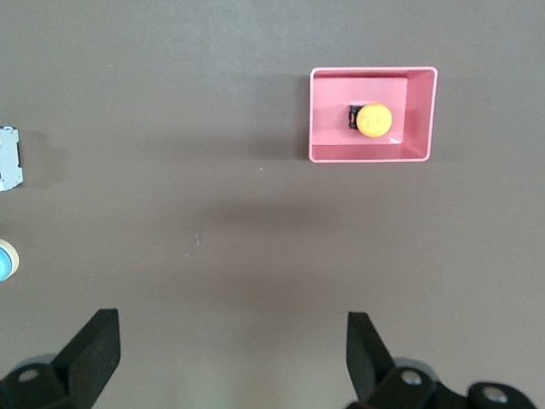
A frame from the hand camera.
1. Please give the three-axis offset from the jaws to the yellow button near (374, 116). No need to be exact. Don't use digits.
fourteen centimetres right, ten centimetres up, twenty-eight centimetres forward
